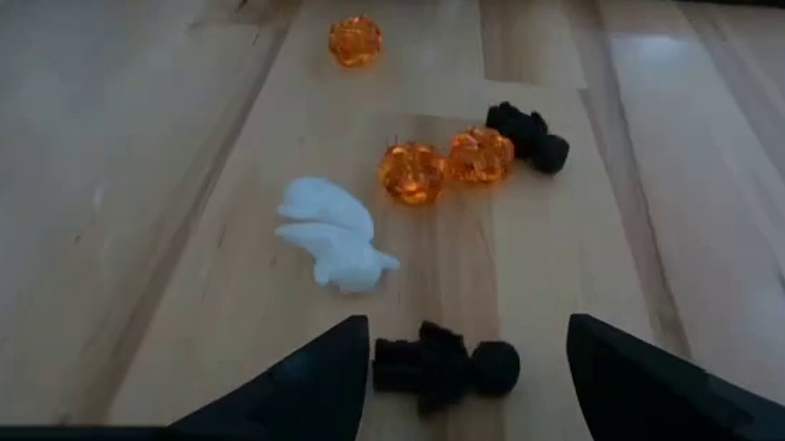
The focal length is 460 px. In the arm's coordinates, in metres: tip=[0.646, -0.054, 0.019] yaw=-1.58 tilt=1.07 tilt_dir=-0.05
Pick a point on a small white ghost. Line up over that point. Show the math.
Small white ghost: at (336, 239)
Going straight down, the gripper lands at: (463, 343)
Error right in the image ≈ -0.035 m
Error up in the image ≈ 0.031 m
Image right, in the arm's axes = (cos(yaw), sin(yaw)) = (cos(-1.58), sin(-1.58)) = (-0.009, -1.000)
Image up, in the arm's axes = (-sin(yaw), cos(yaw)) = (1.000, -0.009)
Move = error right × image right + error up × image up = -0.035 × (-0.009, -1.000) + 0.031 × (1.000, -0.009) = (0.031, 0.035) m
Goal = tip + move = (0.646, -0.054) + (0.031, 0.035) = (0.677, -0.019) m
Length of the move = √(0.031² + 0.035²) = 0.047 m
Lined up already (within 0.02 m)? 0.047 ≥ 0.02, so no
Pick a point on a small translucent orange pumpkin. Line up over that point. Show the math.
Small translucent orange pumpkin: at (354, 40)
Going straight down, the gripper lands at: (463, 343)
Error right in the image ≈ -0.040 m
Error up in the image ≈ 0.140 m
Image right, in the arm's axes = (cos(yaw), sin(yaw)) = (cos(-1.58), sin(-1.58)) = (-0.009, -1.000)
Image up, in the arm's axes = (-sin(yaw), cos(yaw)) = (1.000, -0.009)
Move = error right × image right + error up × image up = -0.040 × (-0.009, -1.000) + 0.140 × (1.000, -0.009) = (0.140, 0.039) m
Goal = tip + move = (0.646, -0.054) + (0.140, 0.039) = (0.786, -0.015) m
Length of the move = √(0.140² + 0.039²) = 0.145 m
Lined up already (within 0.02 m)? 0.145 ≥ 0.02, so no
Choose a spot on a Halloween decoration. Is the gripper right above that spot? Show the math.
Halloween decoration: at (426, 367)
Going straight down, the gripper lands at: (463, 343)
Error right in the image ≈ -0.009 m
Error up in the image ≈ -0.007 m
Image right, in the arm's axes = (cos(yaw), sin(yaw)) = (cos(-1.58), sin(-1.58)) = (-0.009, -1.000)
Image up, in the arm's axes = (-sin(yaw), cos(yaw)) = (1.000, -0.009)
Move = error right × image right + error up × image up = -0.009 × (-0.009, -1.000) + (-0.007) × (1.000, -0.009) = (-0.007, 0.009) m
Goal = tip + move = (0.646, -0.054) + (-0.007, 0.009) = (0.639, -0.045) m
Length of the move = √((-0.007)² + 0.009²) = 0.011 m
Lined up (within 0.02 m)? 0.011 < 0.02, so yes
